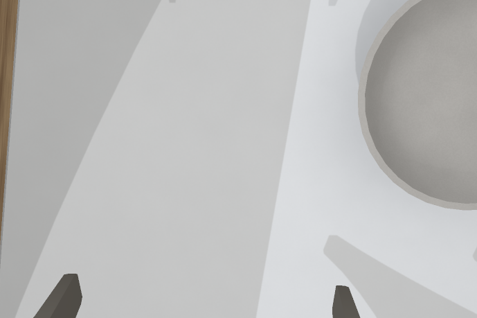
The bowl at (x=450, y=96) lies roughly 15.1 cm from the fingertips.
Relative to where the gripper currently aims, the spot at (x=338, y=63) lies 5.1 cm to the right and 2.3 cm up.
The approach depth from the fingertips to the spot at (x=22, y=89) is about 11.5 cm.
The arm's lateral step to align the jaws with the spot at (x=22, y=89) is 10.1 cm to the left.
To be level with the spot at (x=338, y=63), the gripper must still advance 12.1 cm.
